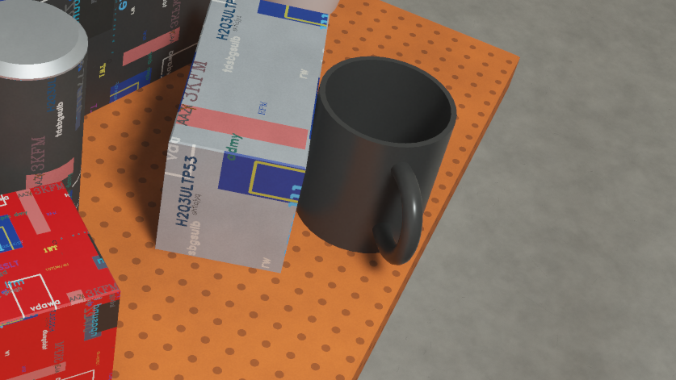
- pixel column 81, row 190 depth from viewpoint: 600 mm
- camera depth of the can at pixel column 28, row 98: 465 mm
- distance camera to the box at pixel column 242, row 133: 543 mm
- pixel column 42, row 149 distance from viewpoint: 488 mm
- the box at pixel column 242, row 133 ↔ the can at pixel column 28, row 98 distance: 113 mm
